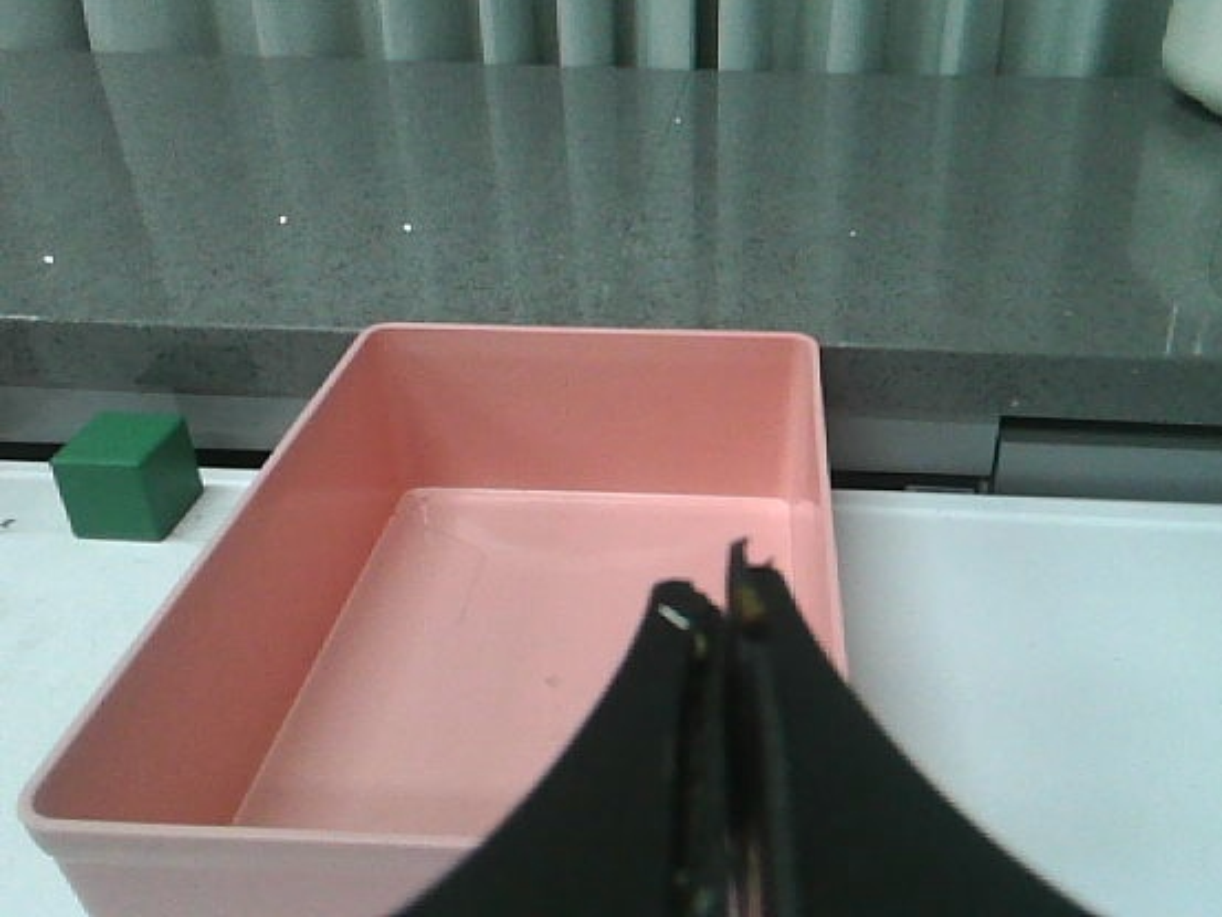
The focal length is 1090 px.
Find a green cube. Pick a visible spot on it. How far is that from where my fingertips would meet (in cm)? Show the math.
Where the fingertips would meet: pixel (728, 659), depth ≈ 11.7 cm
Green cube: pixel (124, 473), depth ≈ 56.0 cm
Ahead = object depth - fingertip depth = 56.0 - 11.7 = 44.3 cm
Right of the fingertips ≈ -29.7 cm
Down from the fingertips ≈ 2.6 cm
Distance = sqrt(ahead^2 + right^2 + down^2) = sqrt(44.3^2 + (-29.7)^2 + 2.6^2) = 53.4 cm
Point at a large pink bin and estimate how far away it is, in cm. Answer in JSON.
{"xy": [409, 617], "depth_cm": 52.1}
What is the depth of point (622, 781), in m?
0.077
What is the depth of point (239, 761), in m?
0.425
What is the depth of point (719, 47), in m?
1.149
